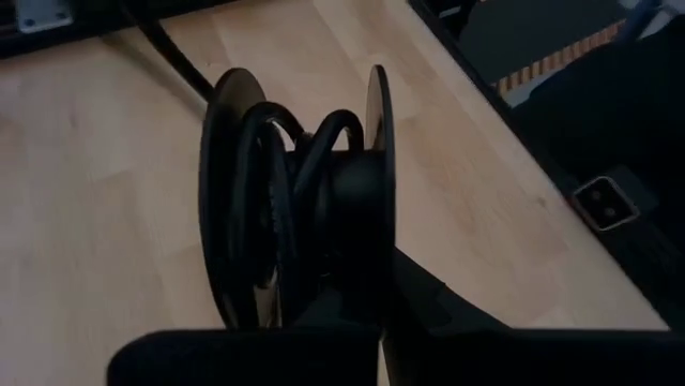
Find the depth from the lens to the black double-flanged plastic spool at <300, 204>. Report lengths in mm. 100 mm
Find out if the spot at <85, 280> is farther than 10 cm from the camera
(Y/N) Y
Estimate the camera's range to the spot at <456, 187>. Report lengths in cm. 34.8 cm
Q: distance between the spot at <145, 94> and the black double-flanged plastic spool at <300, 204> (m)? 0.359 m
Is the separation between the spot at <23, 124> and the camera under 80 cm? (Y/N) Y
